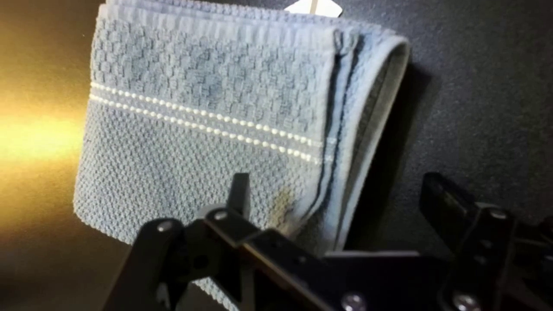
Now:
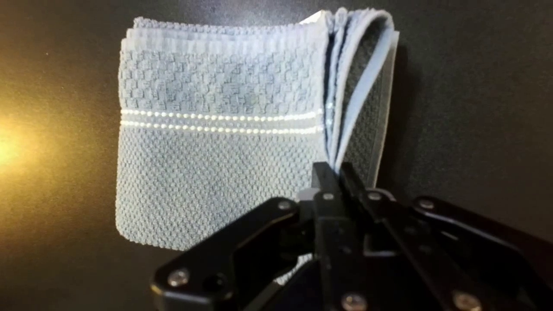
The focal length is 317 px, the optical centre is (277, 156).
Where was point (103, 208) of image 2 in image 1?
hidden
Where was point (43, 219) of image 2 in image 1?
[70, 210]
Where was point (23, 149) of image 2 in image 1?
[58, 135]
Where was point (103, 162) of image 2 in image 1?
hidden
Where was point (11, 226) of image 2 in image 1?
[45, 213]
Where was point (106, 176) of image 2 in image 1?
hidden
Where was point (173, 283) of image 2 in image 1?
on the gripper
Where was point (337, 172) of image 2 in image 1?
moved
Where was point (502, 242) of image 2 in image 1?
on the gripper
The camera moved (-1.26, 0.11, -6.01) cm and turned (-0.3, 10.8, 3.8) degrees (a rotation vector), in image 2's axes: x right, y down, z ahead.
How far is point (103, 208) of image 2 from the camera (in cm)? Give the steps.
Same point in image 1: hidden, so can't triangulate
Depth ≈ 31.3 cm
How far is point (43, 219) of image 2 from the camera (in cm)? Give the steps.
Same point in image 1: (70, 210)
Lens distortion: small
Without the rotation = (70, 210) rotated by (0.3, -10.8, -3.8) degrees = (-23, 235)
Shift in x = -23 - 43 = -66 px
Pixels from centre = -23 - 277 = -300 px
Depth = (focal length × move right - pixels from centre × move ahead) / shift = (317 × (-1.26) - (-300) × (-6.01)) / (-66) = (-399.42 - 1803) / (-66) = -2202.42 / (-66) = 33.4 cm
